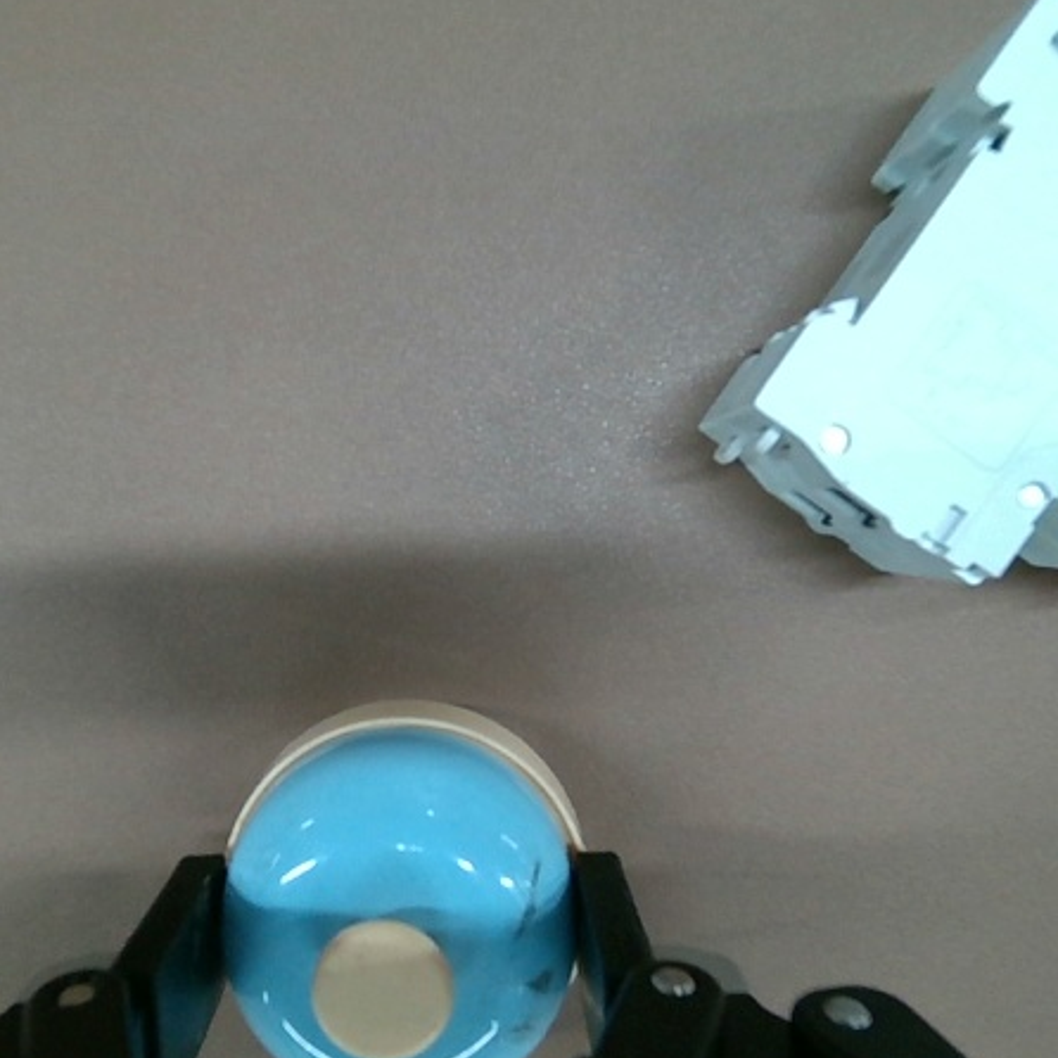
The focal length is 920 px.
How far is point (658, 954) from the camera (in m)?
0.166
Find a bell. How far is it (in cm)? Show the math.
Position in the image: (402, 940)
Endpoints: (229, 896), (570, 915)
Size in pixels = sqrt((570 - 229)^2 + (915 - 896)^2) = 342 px
Real size ≈ 5.2 cm
Distance from the camera = focal length * real size / size in pixels = 920 * 5.2 / 342 = 14.0 cm
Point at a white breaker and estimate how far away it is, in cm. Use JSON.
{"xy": [999, 371], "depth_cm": 12.6}
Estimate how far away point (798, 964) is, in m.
0.166
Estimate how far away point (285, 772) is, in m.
0.146
